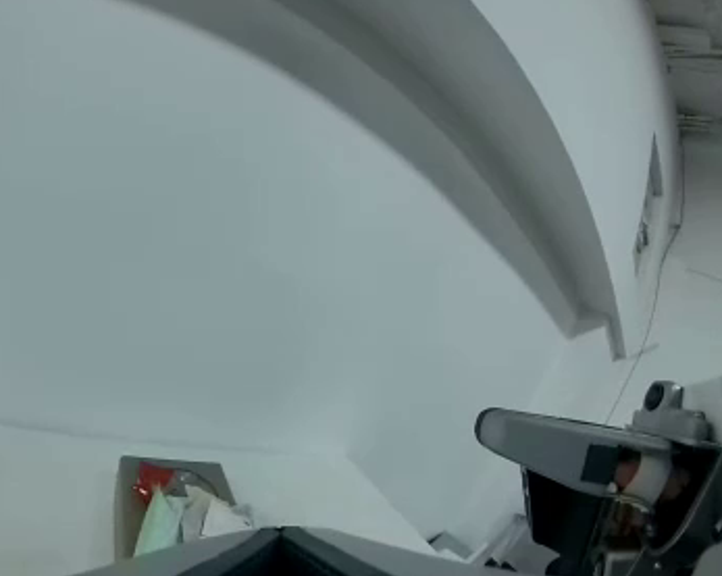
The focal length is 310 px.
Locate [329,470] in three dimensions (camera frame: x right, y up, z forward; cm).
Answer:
(-4.7, -34.2, 52.6)

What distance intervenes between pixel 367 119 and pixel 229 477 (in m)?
0.583

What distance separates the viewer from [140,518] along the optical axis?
17.1cm

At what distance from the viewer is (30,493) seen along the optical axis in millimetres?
160

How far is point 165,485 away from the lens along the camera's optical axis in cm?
21.9

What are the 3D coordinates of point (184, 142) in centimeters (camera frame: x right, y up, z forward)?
(-19.7, 18.6, 34.0)

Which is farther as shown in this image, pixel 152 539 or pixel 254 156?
pixel 254 156

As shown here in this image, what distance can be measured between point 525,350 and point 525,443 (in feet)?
3.162

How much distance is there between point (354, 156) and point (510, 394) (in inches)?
36.06

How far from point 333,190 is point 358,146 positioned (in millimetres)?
82

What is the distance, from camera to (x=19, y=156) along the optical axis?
0.731 ft

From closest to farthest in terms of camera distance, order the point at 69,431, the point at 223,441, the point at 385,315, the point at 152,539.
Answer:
the point at 152,539, the point at 69,431, the point at 223,441, the point at 385,315

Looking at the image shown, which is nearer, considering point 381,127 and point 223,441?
point 223,441

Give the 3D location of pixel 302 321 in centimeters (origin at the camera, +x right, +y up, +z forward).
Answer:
(-8.9, -5.0, 48.5)

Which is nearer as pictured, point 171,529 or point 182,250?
point 171,529

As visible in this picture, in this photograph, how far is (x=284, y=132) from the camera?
41.7 centimetres

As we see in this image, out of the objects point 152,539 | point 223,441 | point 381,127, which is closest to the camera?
point 152,539

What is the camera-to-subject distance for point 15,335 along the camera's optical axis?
0.759 feet

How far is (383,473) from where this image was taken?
0.707m

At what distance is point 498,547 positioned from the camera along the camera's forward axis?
1476mm

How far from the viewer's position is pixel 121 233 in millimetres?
309

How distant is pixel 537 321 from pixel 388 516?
0.809 metres

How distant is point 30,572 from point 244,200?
47.4 cm
